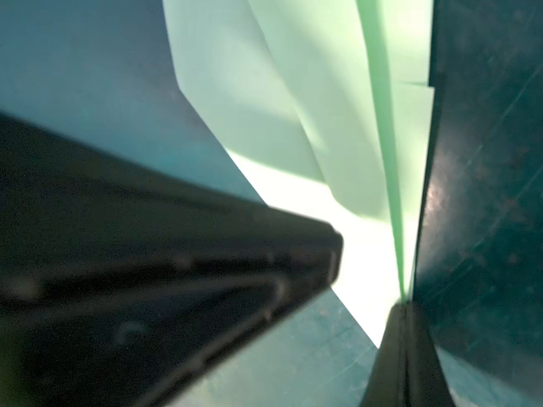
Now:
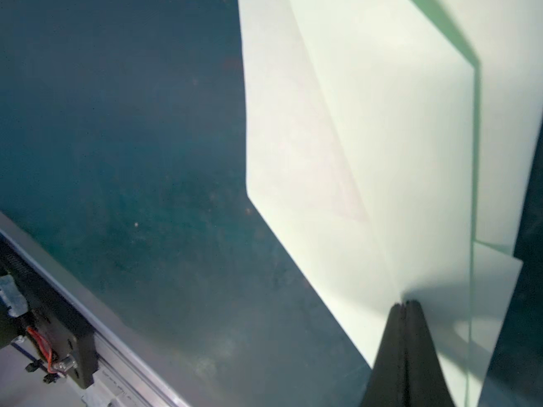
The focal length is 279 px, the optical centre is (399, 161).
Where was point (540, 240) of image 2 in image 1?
[504, 234]
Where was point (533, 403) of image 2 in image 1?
[510, 392]
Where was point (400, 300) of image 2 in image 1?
moved
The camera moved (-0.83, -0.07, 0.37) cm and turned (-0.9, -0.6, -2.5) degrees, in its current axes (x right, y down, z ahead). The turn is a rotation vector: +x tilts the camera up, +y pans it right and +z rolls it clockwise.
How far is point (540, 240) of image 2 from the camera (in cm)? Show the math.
Same point in image 1: (504, 234)
Lens distortion: small
With the camera's turn undone = (504, 234) rotated by (0.9, 0.6, 2.5) degrees = (504, 234)
Shift in x = 504 - 540 = -36 px
Pixels from centre = 504 - 399 = 105 px
Depth = (focal length * move right - pixels from centre * move ahead) / shift = (279 * (-0.83) - 105 * 0.37) / (-36) = (-231.57 - 38.85) / (-36) = -270.42 / (-36) = 7.5 cm
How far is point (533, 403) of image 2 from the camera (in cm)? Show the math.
Same point in image 1: (510, 392)
Lens distortion: small, but non-square pixels can throw off triangulation
Depth by eye ≈ 8.8 cm
